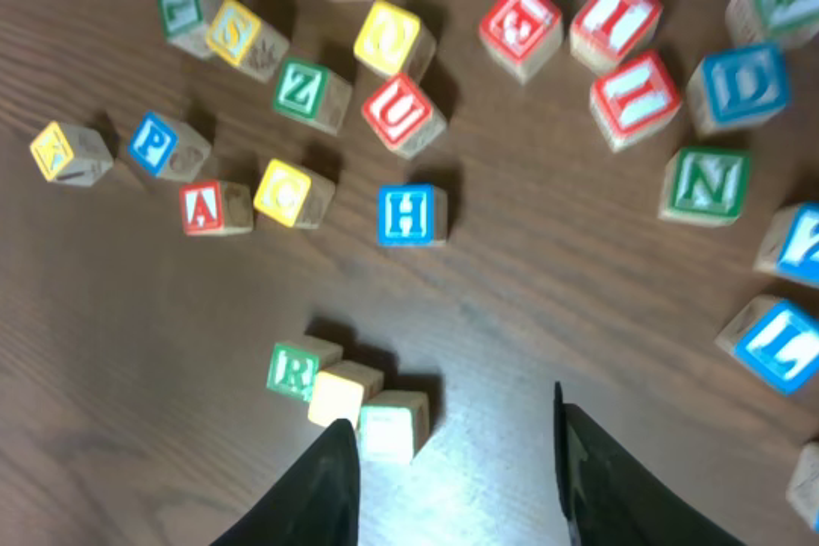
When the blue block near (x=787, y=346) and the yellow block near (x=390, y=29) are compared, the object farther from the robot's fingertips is the yellow block.
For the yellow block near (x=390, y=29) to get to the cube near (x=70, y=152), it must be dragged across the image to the left.
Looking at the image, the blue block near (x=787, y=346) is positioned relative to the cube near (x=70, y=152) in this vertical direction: down.
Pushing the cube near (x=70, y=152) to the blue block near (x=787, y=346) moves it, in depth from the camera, closer
